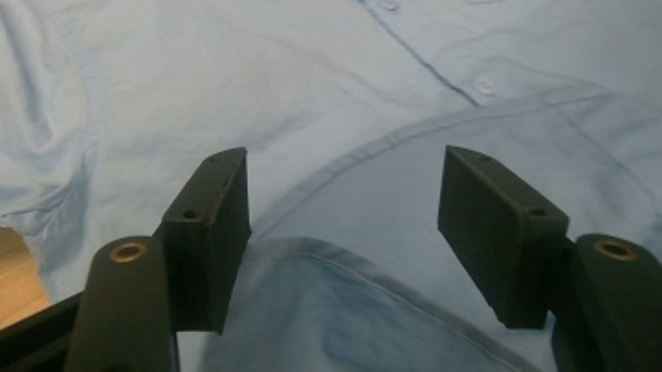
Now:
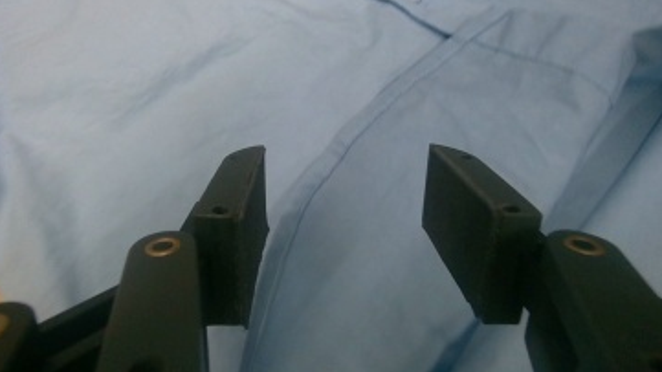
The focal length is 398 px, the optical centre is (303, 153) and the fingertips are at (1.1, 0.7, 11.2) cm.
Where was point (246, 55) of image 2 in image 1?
[316, 131]
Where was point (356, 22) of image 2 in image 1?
[425, 109]
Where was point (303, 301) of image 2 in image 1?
out of view
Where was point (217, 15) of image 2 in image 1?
[294, 86]
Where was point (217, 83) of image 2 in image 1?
[285, 156]
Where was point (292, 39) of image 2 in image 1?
[361, 119]
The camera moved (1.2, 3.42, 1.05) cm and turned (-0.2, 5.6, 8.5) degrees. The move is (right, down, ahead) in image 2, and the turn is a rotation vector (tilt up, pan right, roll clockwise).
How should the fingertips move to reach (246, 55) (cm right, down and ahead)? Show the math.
Match in image 1: (316, 131)
Lens distortion: small
Corrected for the turn = (316, 131) rotated by (0.2, -5.6, -8.5) degrees = (274, 131)
Shift in y = 131 - 55 = 76 px
Pixels from centre = 131 - 153 = -22 px
Depth = (focal length * move down - pixels from centre * move ahead) / shift = (398 * 3.42 - (-22) * 1.05) / 76 = (1361.16 - (-23.1)) / 76 = 1384.26 / 76 = 18.2 cm
Right of the camera = (x - centre x) * depth / focal length = (246 - 303) * 18.2 / 398 = -2.6 cm
Down from the camera = (y - centre y) * depth / focal length = (55 - 153) * 18.2 / 398 = -4.5 cm
Offset = (right, down, depth) - fingertips = (-2.6, -4.5, 18.2) - (1.1, 0.7, 11.2) = (-3.7, -5.2, 7.0) cm
Between the fingers? no
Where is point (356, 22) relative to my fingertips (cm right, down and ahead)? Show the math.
Match in image 1: (425, 109)
Lens distortion: small
Corrected for the turn = (425, 109) rotated by (0.2, -5.6, -8.5) degrees = (376, 94)
Shift in y = 94 - 22 = 72 px
Pixels from centre = 94 - 153 = -59 px
Depth = (focal length * move down - pixels from centre * move ahead) / shift = (398 * 3.42 - (-59) * 1.05) / 72 = (1361.16 - (-61.95)) / 72 = 1423.11 / 72 = 19.8 cm
Right of the camera = (x - centre x) * depth / focal length = (356 - 303) * 19.8 / 398 = 2.6 cm
Down from the camera = (y - centre y) * depth / focal length = (22 - 153) * 19.8 / 398 = -6.5 cm
Offset = (right, down, depth) - fingertips = (2.6, -6.5, 19.8) - (1.1, 0.7, 11.2) = (1.5, -7.2, 8.6) cm
Between the fingers? no
